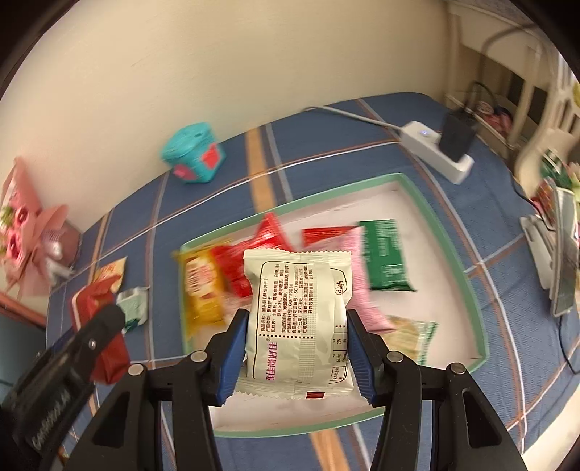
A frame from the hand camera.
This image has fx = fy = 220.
If this photo were printed as a transparency, would the yellow packet at [113, 269] appear on the right or left when viewed face-down? Return JSON. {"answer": "right"}
The yellow packet at [113, 269] would fall on which page of a book spread, left or right, if the image is printed as-is? Return JSON. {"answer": "left"}
Which would a lidar pulse from the camera bounce back from later: the yellow packet at [113, 269] or the white biscuit packet at [297, 324]? Return JSON. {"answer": "the yellow packet"}
